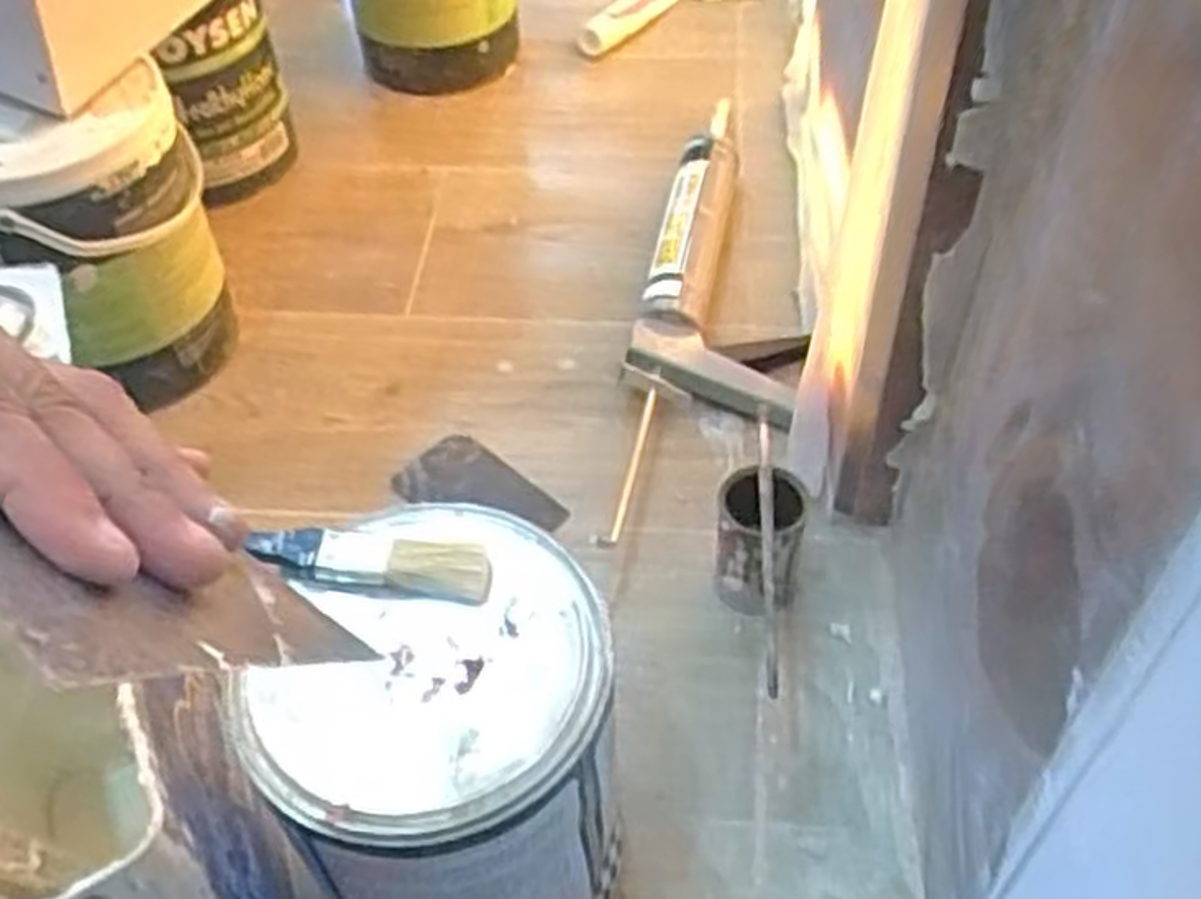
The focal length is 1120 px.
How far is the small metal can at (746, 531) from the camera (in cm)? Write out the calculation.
Endpoints: (757, 465), (750, 615)
True span: about 9.4 cm
Span in the image = sqrt((757 - 750)^2 + (615 - 465)^2) = 150 px
Depth = focal length * true span / span in the image = 1120 * 9.4 / 150 = 70.2 cm
